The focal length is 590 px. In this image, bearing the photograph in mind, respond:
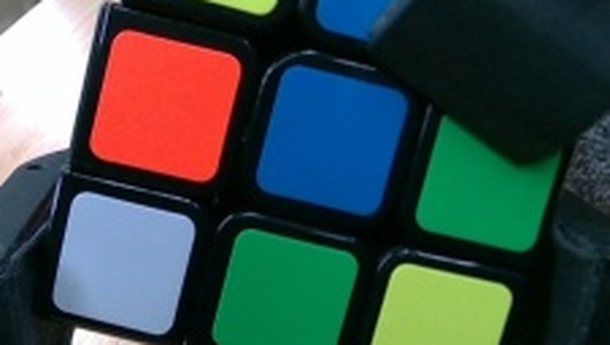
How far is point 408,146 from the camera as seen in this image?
0.080m

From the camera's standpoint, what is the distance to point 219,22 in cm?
7.7

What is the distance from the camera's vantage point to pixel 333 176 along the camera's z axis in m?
0.080

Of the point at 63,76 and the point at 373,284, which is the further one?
the point at 63,76

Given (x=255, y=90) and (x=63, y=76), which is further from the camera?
(x=63, y=76)

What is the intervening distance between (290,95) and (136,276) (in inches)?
1.27

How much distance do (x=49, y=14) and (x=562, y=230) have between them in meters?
0.529

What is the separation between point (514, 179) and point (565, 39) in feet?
0.066

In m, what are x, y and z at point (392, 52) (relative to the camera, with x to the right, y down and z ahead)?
(0.011, -0.015, 0.078)

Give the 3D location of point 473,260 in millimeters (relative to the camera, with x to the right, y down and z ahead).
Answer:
(22, 12, 84)

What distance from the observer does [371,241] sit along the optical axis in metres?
0.082

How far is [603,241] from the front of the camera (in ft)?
0.274

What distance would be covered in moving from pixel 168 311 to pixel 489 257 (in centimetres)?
4.4

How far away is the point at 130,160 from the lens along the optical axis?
77 millimetres

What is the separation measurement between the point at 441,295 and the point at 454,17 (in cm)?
3.8

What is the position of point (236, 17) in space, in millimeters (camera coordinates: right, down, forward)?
(-9, -20, 77)

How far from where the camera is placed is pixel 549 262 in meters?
0.086

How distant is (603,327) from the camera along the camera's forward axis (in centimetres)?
8.0

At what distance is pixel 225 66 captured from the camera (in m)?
0.077

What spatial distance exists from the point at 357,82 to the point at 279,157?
14mm
